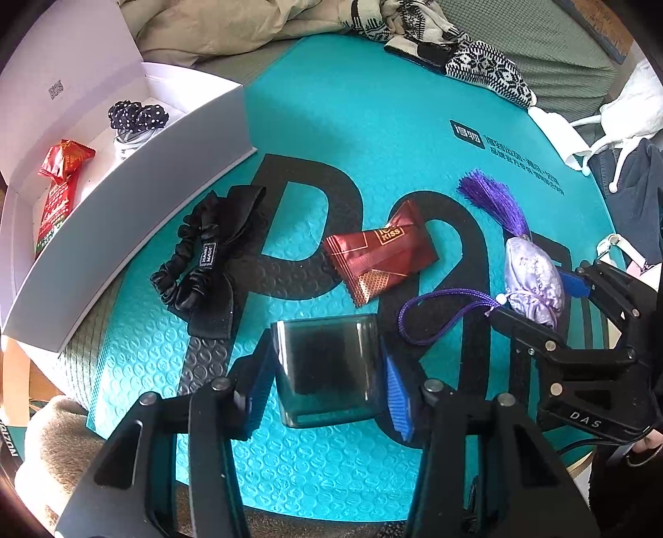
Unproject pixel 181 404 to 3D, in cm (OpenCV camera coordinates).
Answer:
(-5.1, 4.8, 6.9)

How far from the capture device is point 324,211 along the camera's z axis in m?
0.192

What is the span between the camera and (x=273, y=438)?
0.125m

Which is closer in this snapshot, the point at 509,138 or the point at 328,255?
the point at 328,255

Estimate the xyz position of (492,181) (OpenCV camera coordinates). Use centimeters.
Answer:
(17.2, -9.0, 21.6)

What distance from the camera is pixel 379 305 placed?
16.6 centimetres

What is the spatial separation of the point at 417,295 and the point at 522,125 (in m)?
0.465

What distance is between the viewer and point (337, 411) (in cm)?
9.6

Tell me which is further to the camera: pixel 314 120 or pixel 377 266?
pixel 314 120

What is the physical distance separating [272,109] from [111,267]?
0.228 m

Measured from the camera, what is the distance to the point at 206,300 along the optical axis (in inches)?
5.61

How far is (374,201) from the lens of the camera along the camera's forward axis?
201 millimetres

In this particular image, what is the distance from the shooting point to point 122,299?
14.6 cm

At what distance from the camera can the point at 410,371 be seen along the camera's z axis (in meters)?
0.086

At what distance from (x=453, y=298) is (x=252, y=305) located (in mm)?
142

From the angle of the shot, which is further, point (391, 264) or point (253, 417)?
point (391, 264)

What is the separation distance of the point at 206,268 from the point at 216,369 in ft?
0.207

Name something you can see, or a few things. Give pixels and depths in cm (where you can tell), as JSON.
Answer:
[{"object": "black satin scrunchie bow", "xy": [203, 265], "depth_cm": 14.8}, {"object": "small dark translucent square box", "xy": [327, 373], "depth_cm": 10.2}, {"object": "dark red candy packet", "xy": [381, 257], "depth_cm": 16.8}, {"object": "patterned knit", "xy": [485, 66]}, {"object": "polka-dot scrunchie", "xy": [137, 116], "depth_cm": 18.1}, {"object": "sachet", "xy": [535, 282]}]
